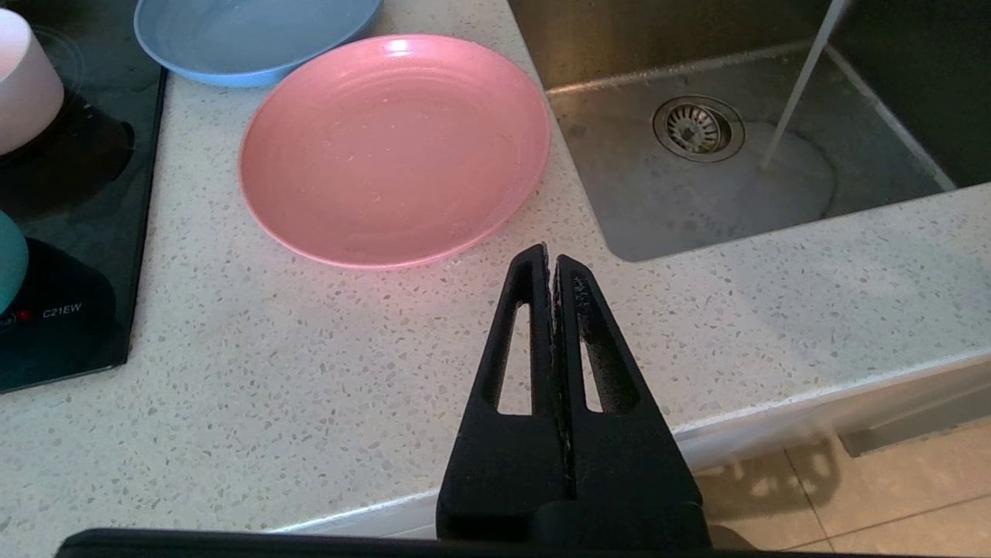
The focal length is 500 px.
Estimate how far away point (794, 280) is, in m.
0.296
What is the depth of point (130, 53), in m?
0.436
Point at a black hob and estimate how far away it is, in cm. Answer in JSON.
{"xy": [77, 175], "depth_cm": 36.6}
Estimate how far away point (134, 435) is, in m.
0.271
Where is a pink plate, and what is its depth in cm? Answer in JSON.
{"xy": [397, 144], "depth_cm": 37.0}
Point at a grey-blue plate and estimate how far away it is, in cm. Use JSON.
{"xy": [232, 43], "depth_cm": 43.8}
